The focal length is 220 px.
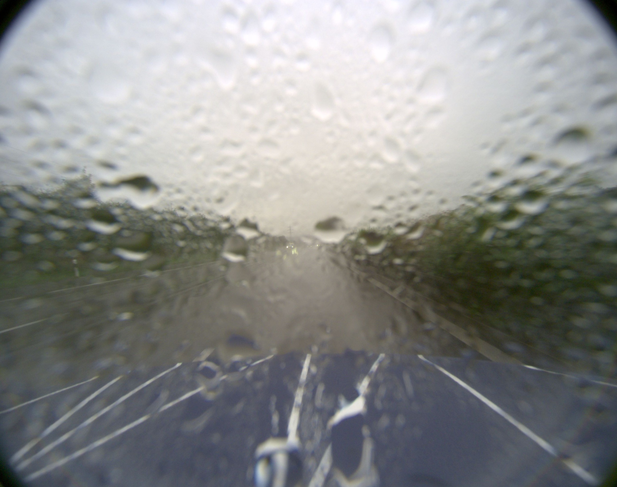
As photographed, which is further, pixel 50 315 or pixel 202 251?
pixel 202 251

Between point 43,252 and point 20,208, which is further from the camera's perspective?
point 20,208

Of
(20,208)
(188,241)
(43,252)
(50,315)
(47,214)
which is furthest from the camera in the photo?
(188,241)

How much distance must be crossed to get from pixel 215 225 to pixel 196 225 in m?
8.03

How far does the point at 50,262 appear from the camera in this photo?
568 inches

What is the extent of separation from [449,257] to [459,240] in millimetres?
457

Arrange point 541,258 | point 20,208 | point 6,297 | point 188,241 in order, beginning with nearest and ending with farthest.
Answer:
point 541,258 → point 6,297 → point 20,208 → point 188,241

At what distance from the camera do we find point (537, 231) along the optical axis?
3188 mm

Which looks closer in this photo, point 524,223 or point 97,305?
point 524,223

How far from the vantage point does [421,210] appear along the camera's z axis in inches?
193

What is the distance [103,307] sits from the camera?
6239 mm

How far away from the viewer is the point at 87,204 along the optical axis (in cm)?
1989

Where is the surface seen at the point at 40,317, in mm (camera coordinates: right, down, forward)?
(-6614, 1760, 5324)

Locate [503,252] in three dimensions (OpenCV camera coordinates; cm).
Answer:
(328, 11, 367)

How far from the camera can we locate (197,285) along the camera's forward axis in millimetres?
9347

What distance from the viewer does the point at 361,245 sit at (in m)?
13.3

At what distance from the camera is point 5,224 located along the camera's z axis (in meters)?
14.5

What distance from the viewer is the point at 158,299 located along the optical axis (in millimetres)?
7048

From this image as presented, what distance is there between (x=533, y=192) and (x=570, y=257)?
3.05 feet

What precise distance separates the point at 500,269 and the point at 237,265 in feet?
53.6

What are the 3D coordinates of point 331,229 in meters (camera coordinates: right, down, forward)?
(0.35, -0.27, 3.53)

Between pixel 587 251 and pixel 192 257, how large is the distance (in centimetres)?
3279

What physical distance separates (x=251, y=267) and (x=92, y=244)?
1584 cm
